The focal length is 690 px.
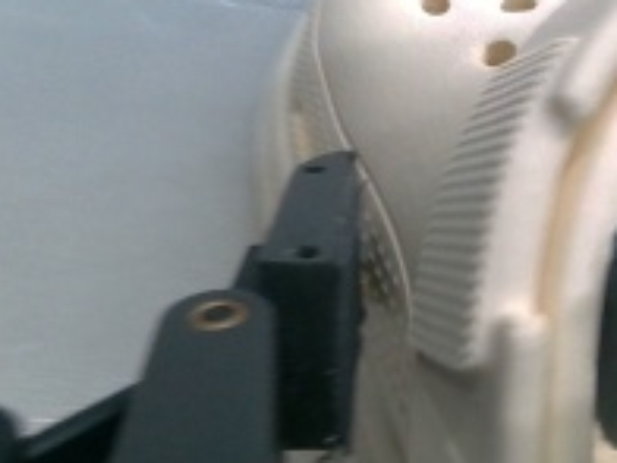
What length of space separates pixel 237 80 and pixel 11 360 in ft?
0.30

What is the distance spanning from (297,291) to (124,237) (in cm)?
8.7

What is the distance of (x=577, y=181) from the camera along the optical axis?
7.4 centimetres

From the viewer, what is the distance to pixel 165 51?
18.9 centimetres

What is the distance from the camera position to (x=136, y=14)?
0.638ft

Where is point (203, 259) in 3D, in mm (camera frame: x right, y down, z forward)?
(-23, 6, 157)

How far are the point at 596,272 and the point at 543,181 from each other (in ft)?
0.04

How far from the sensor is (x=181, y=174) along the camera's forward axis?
168mm

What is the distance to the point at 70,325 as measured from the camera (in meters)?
0.14

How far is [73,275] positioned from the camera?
0.490ft

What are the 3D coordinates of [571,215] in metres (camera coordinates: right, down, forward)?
(0.029, -0.002, 0.073)

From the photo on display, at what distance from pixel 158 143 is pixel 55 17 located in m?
0.05

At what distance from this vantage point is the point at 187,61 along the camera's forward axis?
7.44 inches

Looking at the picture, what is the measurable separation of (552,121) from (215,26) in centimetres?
14.2

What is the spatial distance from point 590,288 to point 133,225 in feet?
0.36

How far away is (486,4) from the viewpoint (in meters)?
0.12

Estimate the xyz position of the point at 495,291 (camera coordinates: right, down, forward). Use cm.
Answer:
(2.0, 0.6, 7.2)

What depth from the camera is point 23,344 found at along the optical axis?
0.458 ft
